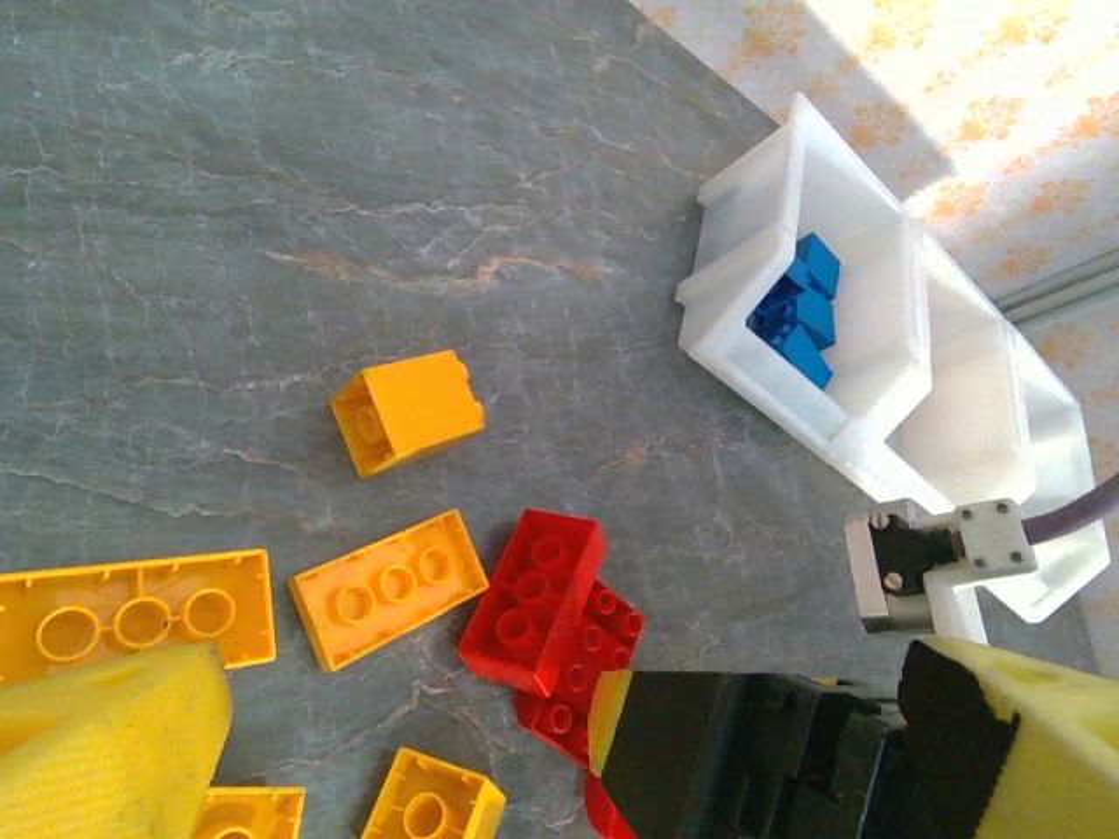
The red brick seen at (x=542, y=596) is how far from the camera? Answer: 24.8 cm
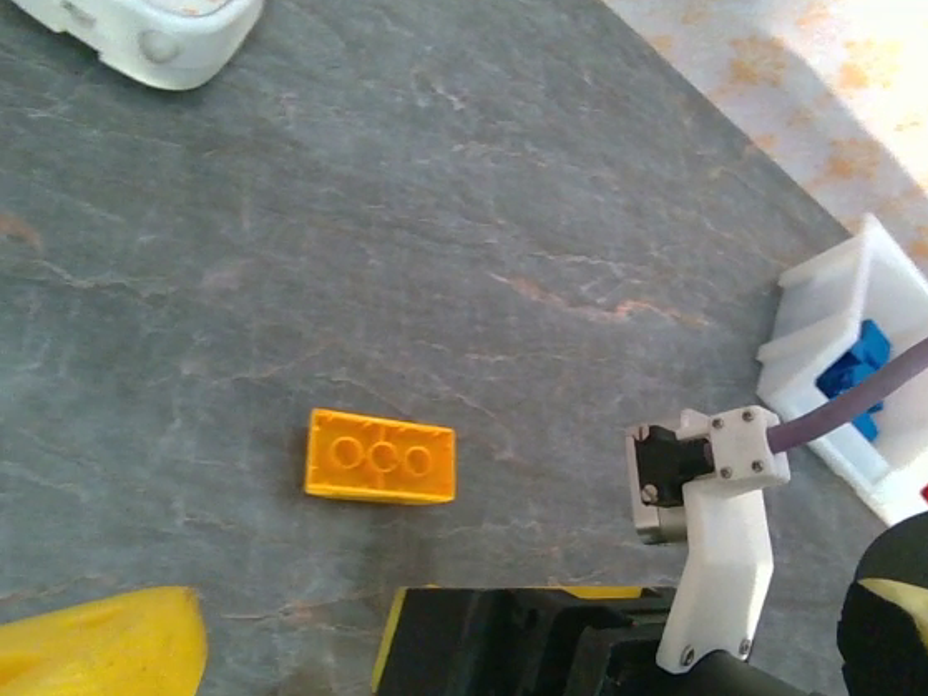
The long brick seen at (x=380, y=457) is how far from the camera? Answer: 27.5 cm
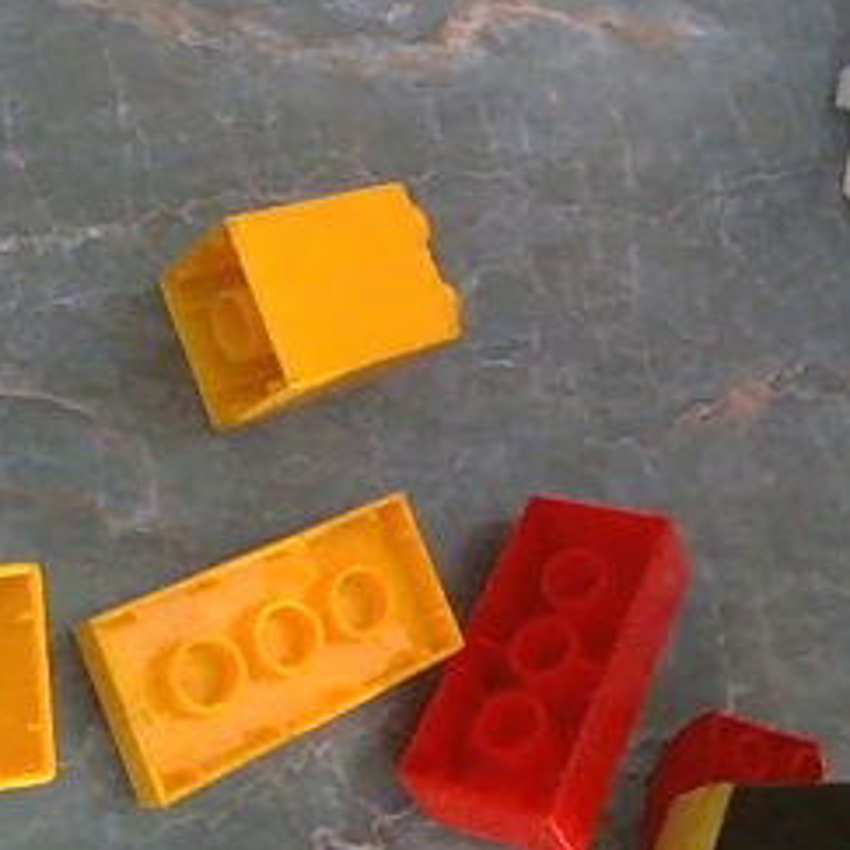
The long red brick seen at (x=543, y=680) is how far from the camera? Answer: 25.3 cm
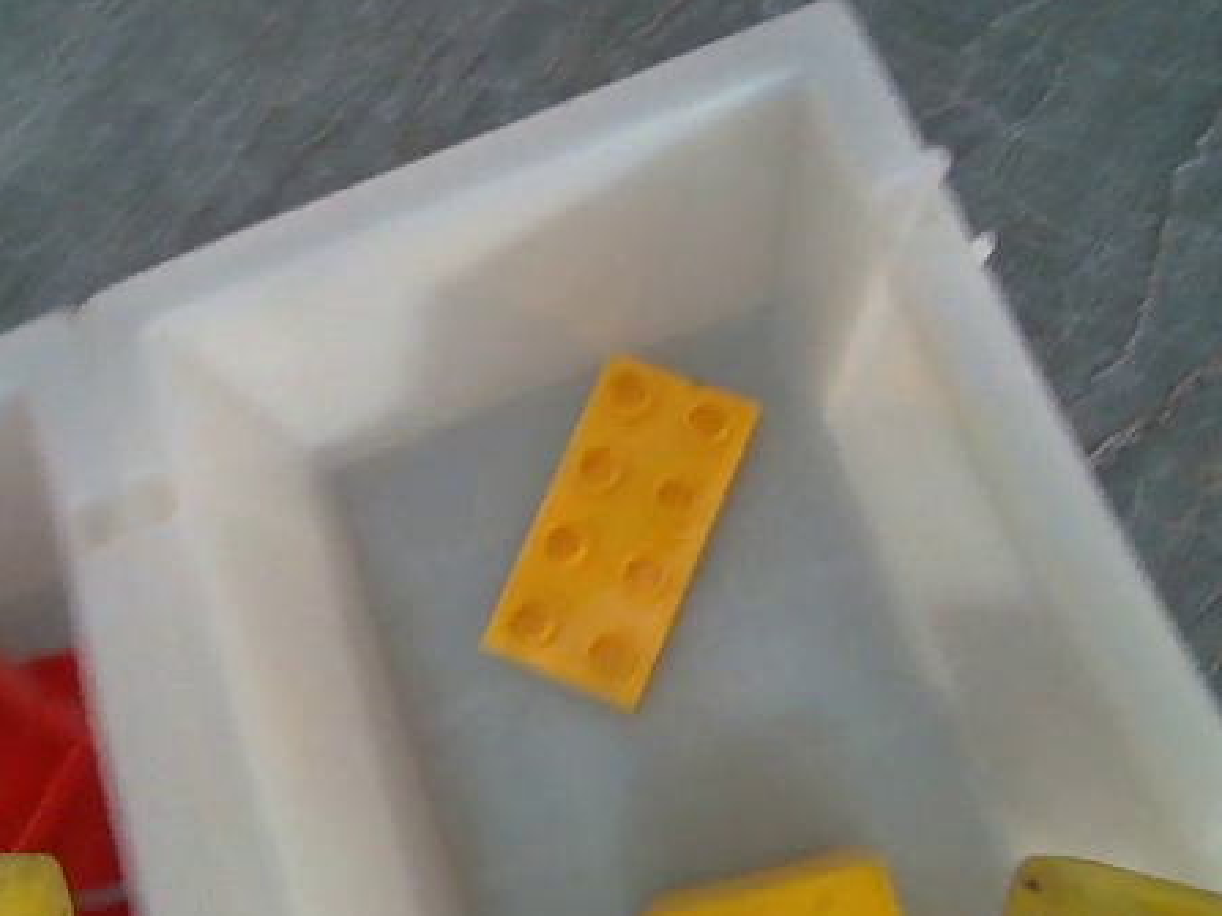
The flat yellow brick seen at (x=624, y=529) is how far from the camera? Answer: 20.5 cm
